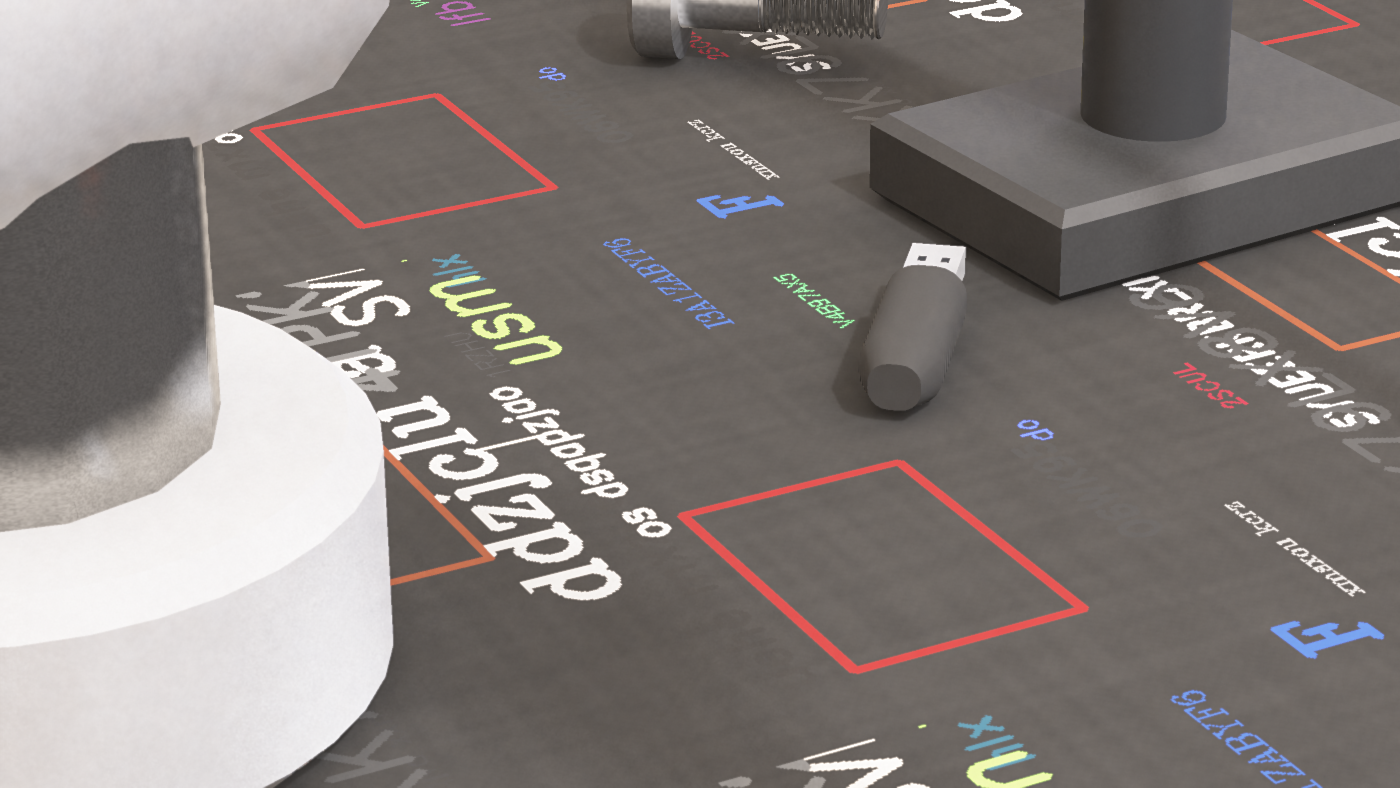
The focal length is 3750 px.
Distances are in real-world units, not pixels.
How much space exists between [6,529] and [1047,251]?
7.59 inches

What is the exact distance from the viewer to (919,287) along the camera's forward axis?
21.48 inches

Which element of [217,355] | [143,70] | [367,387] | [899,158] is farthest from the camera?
[899,158]

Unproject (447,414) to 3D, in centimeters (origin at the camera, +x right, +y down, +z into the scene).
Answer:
(-3.6, 0.3, 53.5)

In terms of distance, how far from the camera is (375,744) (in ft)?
1.487

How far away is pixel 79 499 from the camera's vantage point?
16.94 inches

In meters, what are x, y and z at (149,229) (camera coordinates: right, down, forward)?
(-0.062, -0.019, 0.426)

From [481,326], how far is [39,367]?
0.481 feet

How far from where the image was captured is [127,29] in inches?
15.88

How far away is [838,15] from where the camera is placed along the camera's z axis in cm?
65.1

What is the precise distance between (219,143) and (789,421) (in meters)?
0.142

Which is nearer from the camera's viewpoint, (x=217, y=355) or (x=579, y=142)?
(x=217, y=355)

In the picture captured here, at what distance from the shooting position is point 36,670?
1.362 feet

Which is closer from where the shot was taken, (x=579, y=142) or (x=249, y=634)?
(x=249, y=634)

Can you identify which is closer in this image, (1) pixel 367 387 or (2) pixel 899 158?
(1) pixel 367 387

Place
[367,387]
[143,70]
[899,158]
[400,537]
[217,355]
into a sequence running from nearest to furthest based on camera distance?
[143,70] < [217,355] < [400,537] < [367,387] < [899,158]

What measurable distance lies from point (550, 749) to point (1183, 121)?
18.4 centimetres

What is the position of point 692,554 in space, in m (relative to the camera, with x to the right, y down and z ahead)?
(-0.001, 0.021, 0.496)

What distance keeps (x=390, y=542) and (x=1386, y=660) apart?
0.432ft

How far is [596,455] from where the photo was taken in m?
0.523

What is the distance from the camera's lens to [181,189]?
431 mm

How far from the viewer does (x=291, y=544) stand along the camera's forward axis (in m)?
0.431
